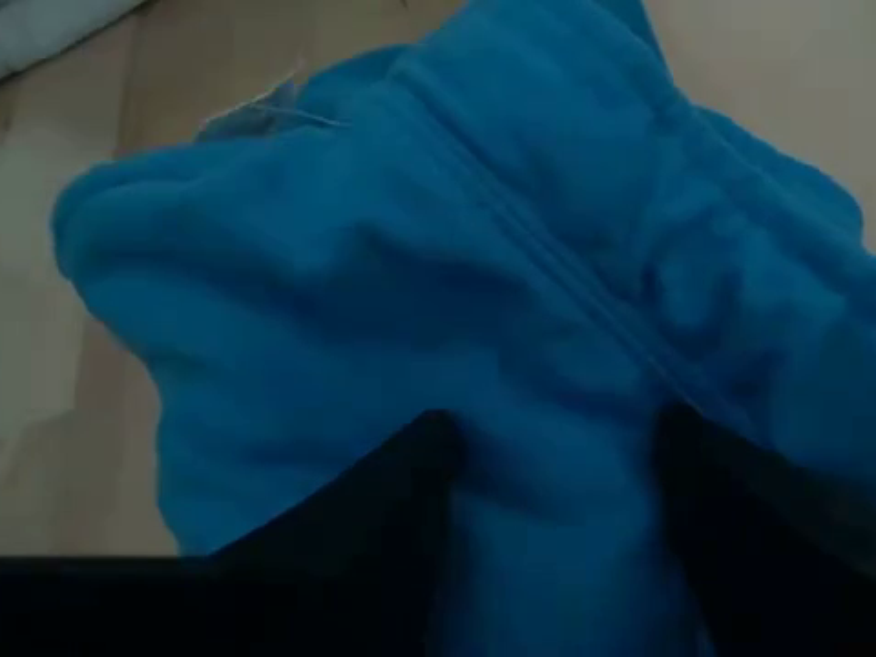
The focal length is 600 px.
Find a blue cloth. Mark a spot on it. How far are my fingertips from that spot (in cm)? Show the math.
Where the fingertips would meet: pixel (559, 433), depth: about 10.9 cm
Blue cloth: pixel (528, 252), depth: about 10.6 cm
Ahead = object depth - fingertip depth = 10.6 - 10.9 = -0.3 cm
Right of the fingertips: about -0.6 cm
Down from the fingertips: about -3.3 cm
Total distance = sqrt(ahead^2 + right^2 + down^2) = sqrt((-0.3)^2 + (-0.6)^2 + (-3.3)^2) = 3.4 cm
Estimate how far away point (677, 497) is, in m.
0.10
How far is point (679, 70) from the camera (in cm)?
14.5
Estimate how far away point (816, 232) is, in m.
0.10
